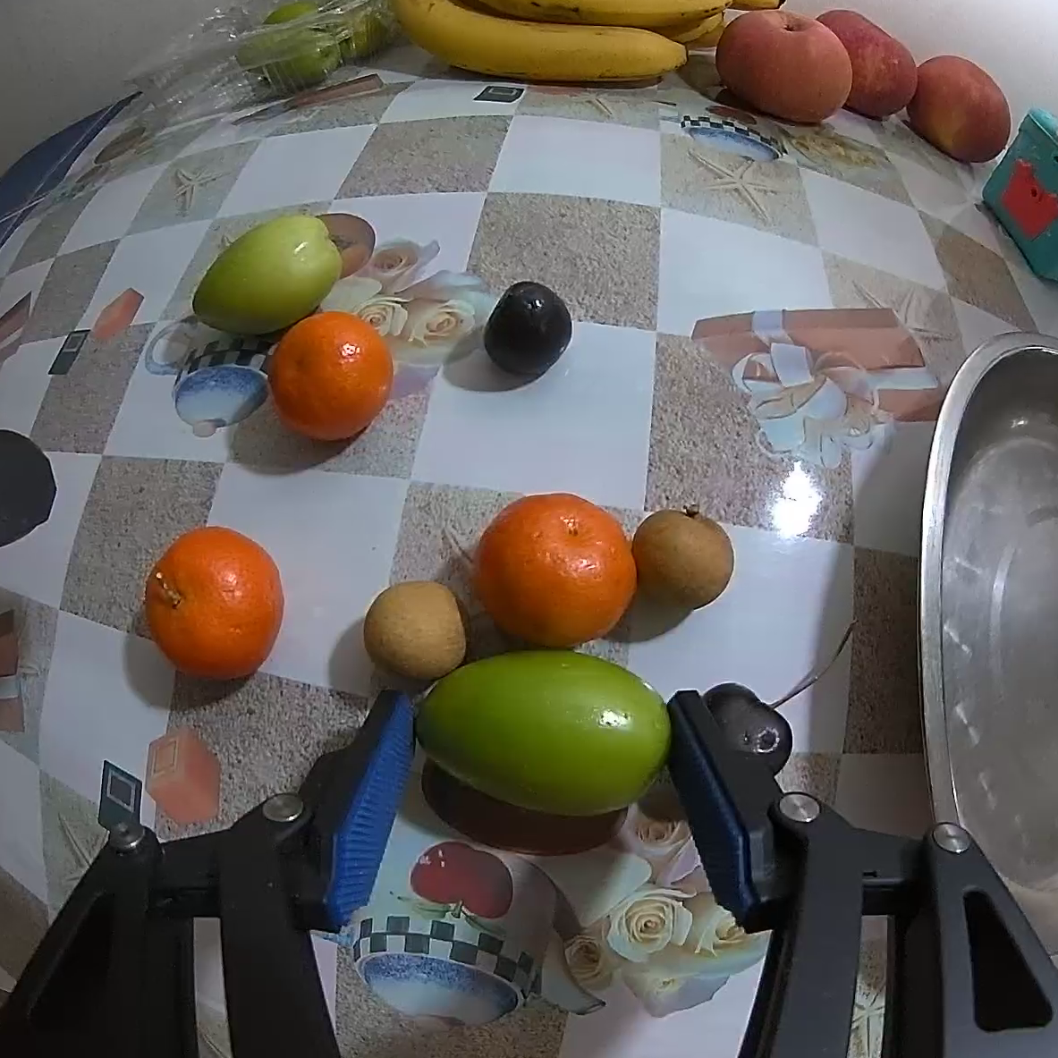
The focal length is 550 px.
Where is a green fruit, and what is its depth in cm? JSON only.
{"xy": [559, 732], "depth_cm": 10.6}
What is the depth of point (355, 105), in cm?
20.5
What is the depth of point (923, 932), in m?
0.05
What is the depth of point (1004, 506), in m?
0.15
